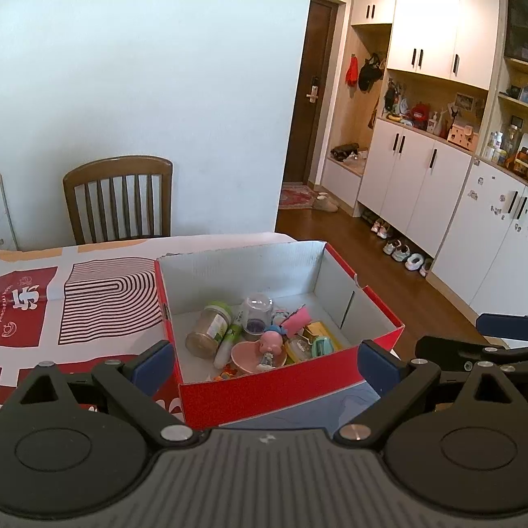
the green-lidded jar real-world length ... 0.09 m
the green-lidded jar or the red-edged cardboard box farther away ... the red-edged cardboard box
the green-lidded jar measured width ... 0.04 m
